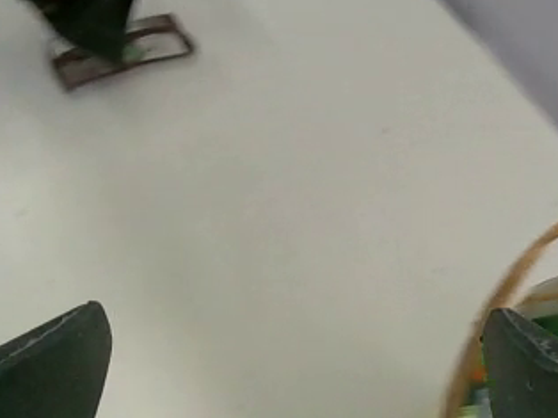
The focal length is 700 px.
est. distance the spot at (530, 159) to the spot at (327, 289) (m): 0.258
d(the spot at (201, 84), the spot at (381, 41)) (m): 0.199
the spot at (379, 86) depth from viewpoint (m): 0.699
